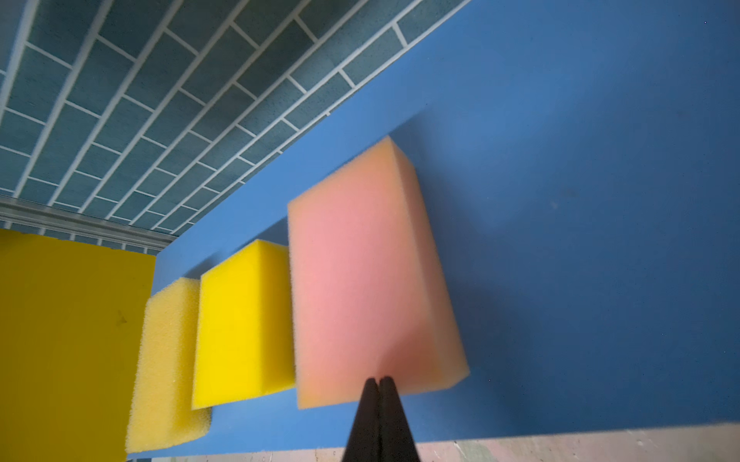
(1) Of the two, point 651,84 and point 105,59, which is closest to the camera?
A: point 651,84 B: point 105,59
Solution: A
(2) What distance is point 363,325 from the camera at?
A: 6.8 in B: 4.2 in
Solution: B
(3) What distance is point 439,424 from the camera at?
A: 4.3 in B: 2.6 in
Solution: A
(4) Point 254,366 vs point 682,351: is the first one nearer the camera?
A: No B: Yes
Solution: A
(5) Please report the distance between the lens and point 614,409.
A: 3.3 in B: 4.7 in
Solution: A
